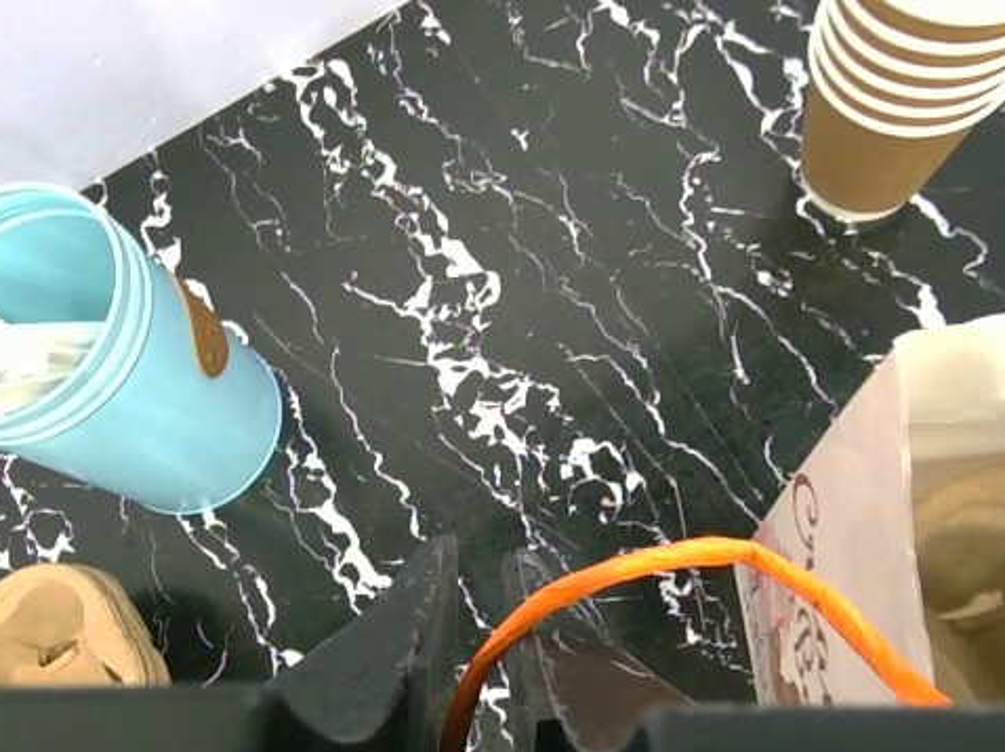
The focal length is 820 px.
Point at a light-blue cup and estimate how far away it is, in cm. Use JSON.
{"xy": [167, 423], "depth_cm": 36.1}
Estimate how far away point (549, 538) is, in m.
0.416
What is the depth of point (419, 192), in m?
0.481
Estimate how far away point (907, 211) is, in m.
0.434
